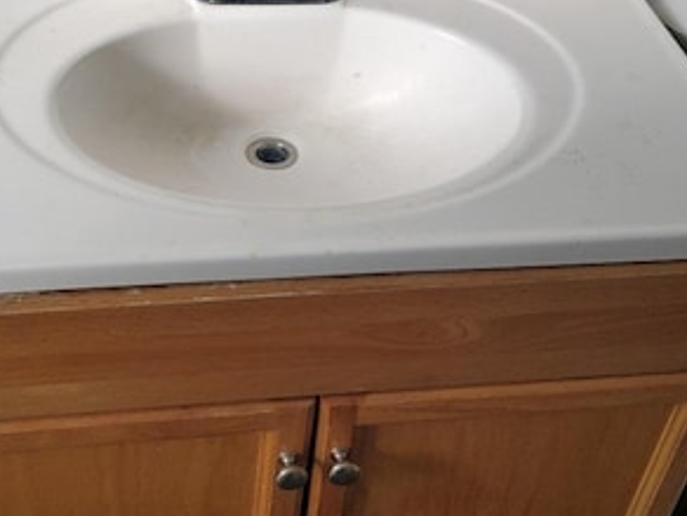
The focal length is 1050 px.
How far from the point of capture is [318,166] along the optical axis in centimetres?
96

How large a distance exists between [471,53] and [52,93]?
378mm

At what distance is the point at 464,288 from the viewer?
0.78 metres

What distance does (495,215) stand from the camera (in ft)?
2.55

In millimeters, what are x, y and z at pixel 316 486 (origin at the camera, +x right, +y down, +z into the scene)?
(-25, 197, 927)

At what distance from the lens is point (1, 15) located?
35.9 inches

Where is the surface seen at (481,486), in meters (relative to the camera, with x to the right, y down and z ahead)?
(0.12, 0.21, 0.99)

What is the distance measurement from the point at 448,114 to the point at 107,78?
0.31 m

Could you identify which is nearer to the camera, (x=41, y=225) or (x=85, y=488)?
(x=41, y=225)

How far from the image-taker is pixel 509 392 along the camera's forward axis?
0.89m

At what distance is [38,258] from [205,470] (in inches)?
11.0

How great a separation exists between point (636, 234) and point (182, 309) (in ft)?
1.08

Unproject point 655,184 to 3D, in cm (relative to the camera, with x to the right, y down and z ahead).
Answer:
(23, -6, 83)

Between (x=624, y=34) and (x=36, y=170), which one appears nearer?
(x=36, y=170)

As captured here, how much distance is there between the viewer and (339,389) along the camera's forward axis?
0.85m

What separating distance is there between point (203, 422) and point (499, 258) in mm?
266

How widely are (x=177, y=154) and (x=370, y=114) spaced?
191 mm

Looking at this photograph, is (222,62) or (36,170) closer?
(36,170)

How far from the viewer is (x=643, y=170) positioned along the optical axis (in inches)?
33.0

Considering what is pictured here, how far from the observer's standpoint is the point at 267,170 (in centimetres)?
95

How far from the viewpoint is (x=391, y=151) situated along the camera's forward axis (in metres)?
0.97
